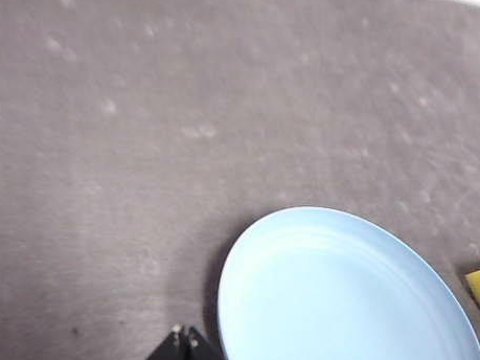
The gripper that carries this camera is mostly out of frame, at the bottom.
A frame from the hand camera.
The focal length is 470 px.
Input: lateral offset of the plate near (344,321) from the gripper fingers? No need to be exact.
Output: 116 millimeters to the right
Input: Estimate how much forward motion is left before the fingertips draw even with the plate near (344,321). No need to be exact.
Output: ~191 millimeters
